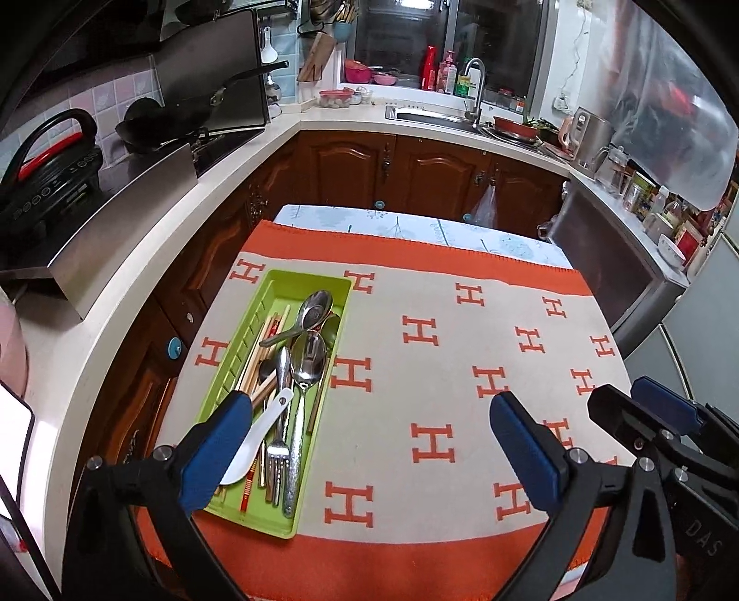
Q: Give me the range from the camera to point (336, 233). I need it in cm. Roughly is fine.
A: About 50 centimetres from the camera.
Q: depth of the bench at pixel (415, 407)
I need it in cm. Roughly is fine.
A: I'd say 30 centimetres.
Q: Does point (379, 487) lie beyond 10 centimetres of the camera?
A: yes
